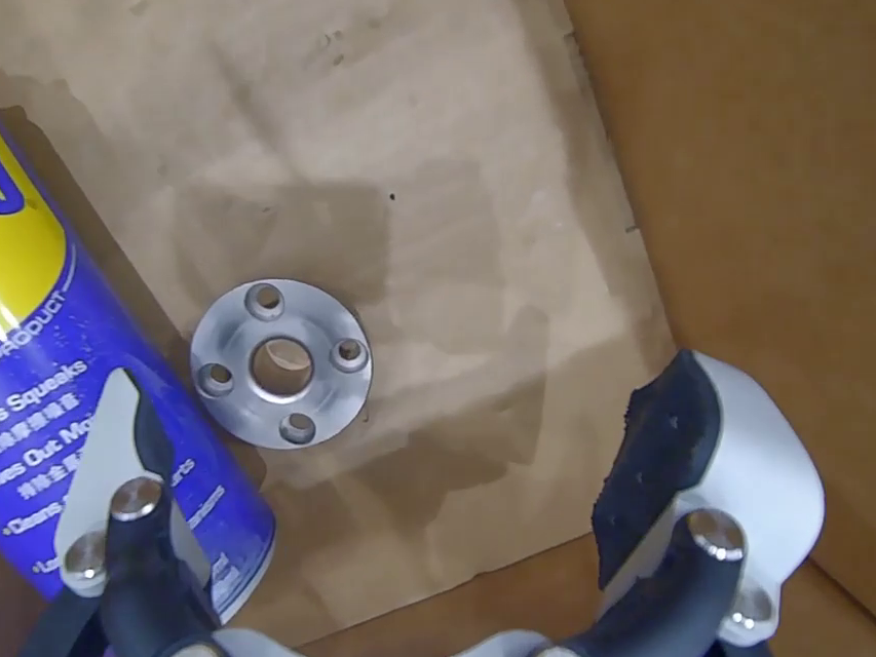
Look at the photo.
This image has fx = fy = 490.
A gripper closing on the metal flange @ x=280, y=377 needs an opening of about 5.5cm.
The scene depth at the metal flange @ x=280, y=377 is 15.5cm.
